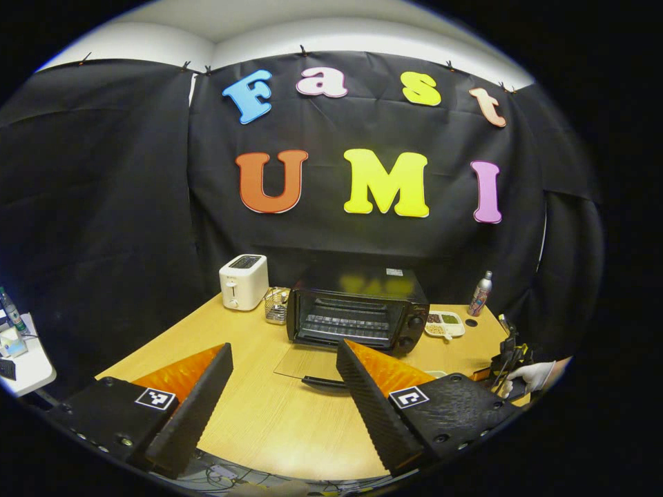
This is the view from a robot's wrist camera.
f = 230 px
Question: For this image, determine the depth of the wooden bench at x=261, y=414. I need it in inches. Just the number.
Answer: 11.2

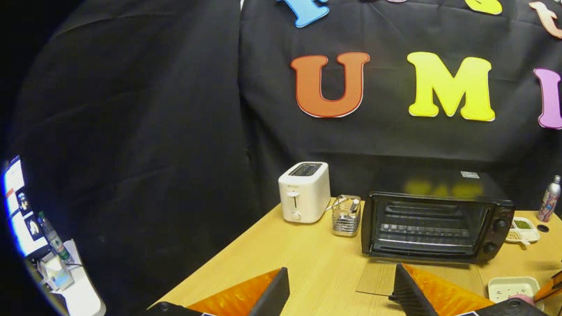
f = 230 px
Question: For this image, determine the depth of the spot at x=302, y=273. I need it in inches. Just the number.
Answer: 17.0

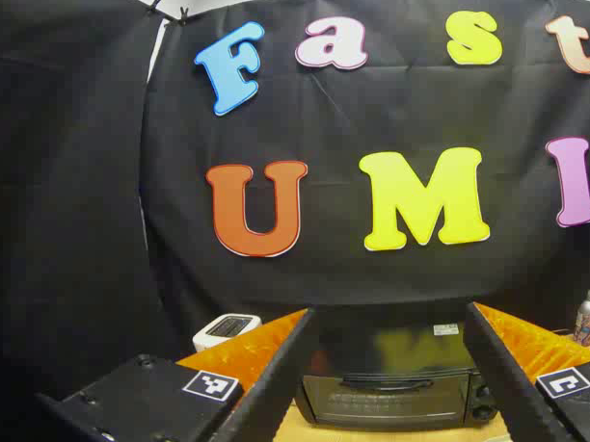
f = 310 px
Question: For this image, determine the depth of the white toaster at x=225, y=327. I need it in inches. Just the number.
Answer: 27.0

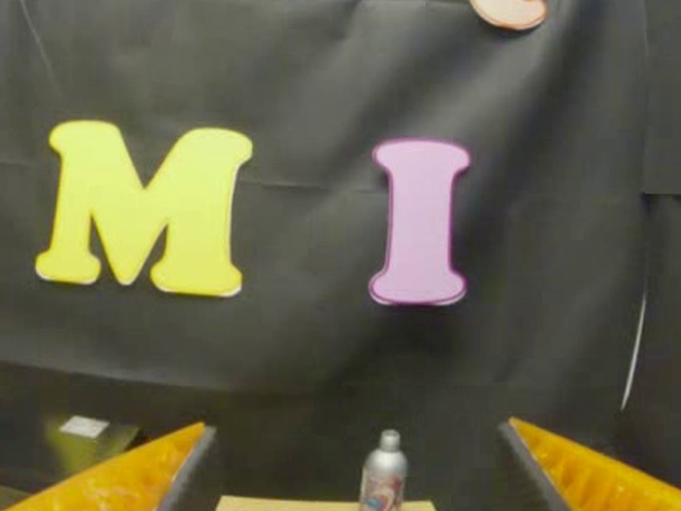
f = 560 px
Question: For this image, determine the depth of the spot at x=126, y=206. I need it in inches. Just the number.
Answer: 33.3

